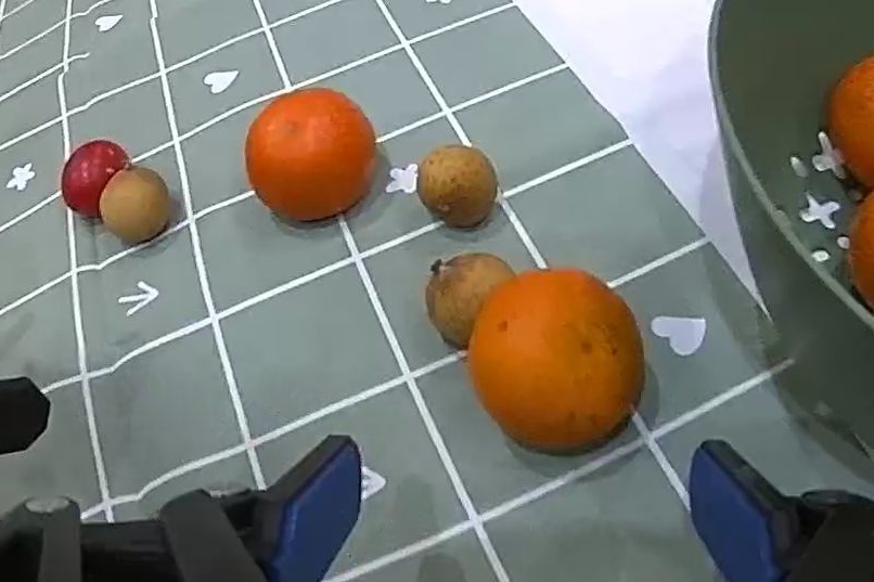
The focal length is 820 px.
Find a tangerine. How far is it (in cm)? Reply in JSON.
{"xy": [308, 145], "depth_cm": 23.6}
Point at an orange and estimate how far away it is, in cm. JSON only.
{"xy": [554, 346], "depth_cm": 18.3}
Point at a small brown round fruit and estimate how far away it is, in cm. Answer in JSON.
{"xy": [459, 287], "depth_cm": 21.0}
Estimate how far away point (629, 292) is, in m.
0.232
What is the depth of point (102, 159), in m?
0.261
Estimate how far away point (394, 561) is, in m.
0.190
